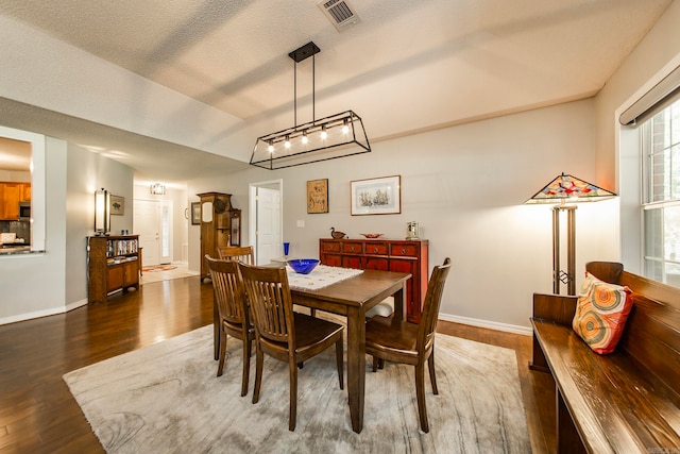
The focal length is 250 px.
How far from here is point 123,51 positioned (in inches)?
96.7

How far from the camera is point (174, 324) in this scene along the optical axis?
301 centimetres

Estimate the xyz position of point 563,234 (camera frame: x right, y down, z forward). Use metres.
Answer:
(2.29, 0.08, 2.56)

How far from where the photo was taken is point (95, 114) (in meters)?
2.73

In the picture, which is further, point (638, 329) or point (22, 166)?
point (22, 166)

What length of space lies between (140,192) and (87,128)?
5075 millimetres

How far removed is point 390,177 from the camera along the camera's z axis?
352 cm

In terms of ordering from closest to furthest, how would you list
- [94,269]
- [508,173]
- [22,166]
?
[508,173] → [94,269] → [22,166]

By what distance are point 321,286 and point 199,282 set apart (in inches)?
178

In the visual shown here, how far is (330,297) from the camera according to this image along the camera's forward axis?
154cm

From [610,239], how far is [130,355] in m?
4.40

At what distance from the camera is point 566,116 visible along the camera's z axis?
2555 millimetres

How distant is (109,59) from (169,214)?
20.0ft

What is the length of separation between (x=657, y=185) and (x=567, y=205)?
506mm

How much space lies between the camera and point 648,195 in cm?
191

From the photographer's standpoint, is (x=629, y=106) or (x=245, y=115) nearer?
(x=629, y=106)

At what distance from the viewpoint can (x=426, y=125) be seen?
312cm

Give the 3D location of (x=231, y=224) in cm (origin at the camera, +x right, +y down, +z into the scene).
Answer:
(-235, -5, 539)

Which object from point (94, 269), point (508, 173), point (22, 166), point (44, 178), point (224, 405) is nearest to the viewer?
point (224, 405)

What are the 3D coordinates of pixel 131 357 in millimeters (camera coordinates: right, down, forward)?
(-1869, 1170, 2234)

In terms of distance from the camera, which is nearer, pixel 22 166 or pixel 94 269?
pixel 94 269

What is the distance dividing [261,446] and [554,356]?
5.53 feet

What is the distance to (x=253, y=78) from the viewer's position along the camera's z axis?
284 cm
